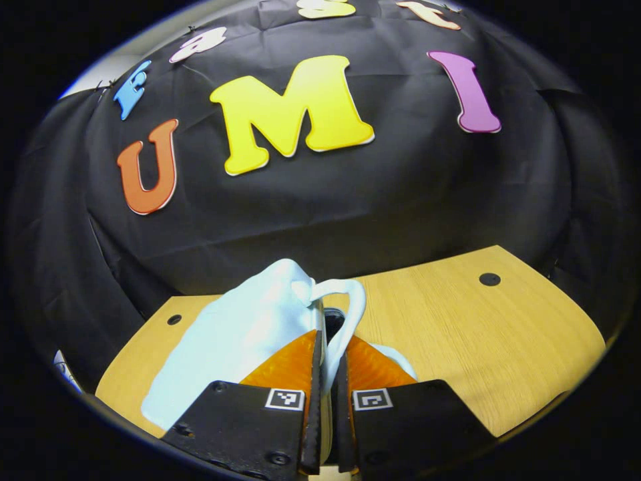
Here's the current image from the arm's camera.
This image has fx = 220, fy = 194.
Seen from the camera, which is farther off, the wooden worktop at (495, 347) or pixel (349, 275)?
pixel (349, 275)
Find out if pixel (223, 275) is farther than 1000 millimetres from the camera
No.
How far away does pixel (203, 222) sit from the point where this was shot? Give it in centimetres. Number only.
49.3
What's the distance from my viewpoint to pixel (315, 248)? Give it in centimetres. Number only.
50.4
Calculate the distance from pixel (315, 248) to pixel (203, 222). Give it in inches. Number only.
11.9
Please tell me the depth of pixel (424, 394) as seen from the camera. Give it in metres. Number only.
0.053
